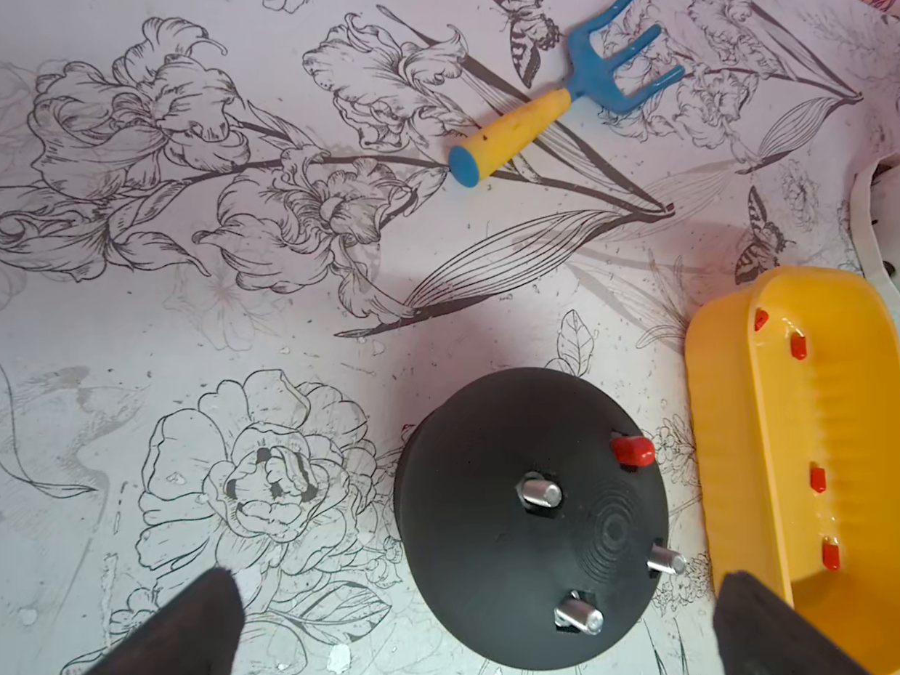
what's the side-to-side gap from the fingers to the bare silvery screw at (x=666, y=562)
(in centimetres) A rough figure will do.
Right: 7 centimetres
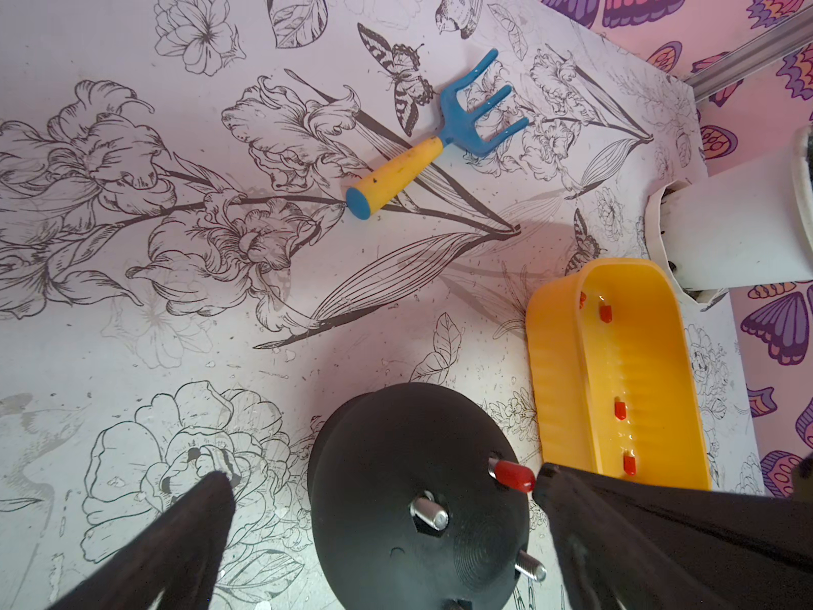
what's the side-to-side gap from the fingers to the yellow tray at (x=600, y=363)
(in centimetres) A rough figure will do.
Right: 23 centimetres
